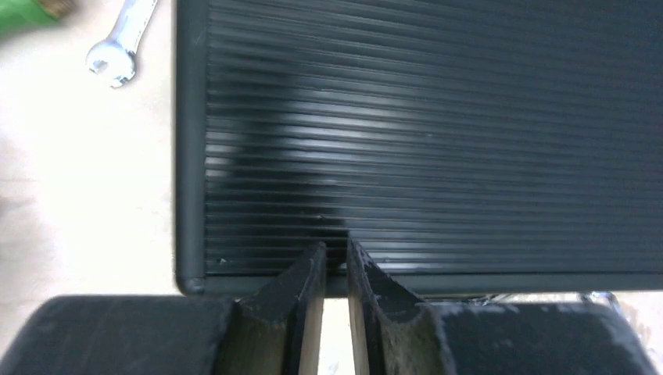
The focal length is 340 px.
Q1. What's the camera depth reading for pixel (496, 222)?
A1. about 169 millimeters

Q2. Can you tell how far pixel (206, 144) is from the camera?
A2. about 135 millimeters

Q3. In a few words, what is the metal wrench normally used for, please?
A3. Turning nuts and bolts.

Q4. Is pixel (353, 79) more remote from the camera than pixel (315, 294)? Answer yes or no.
A4. yes

Q5. Please compare the ribbed lid at (430, 117) and pixel (517, 351) and say which is nearer to the camera.
A5. pixel (517, 351)

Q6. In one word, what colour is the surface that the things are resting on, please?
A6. White

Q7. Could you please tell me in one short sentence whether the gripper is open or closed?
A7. The gripper is nearly closed, with just a small gap between its fingertips.

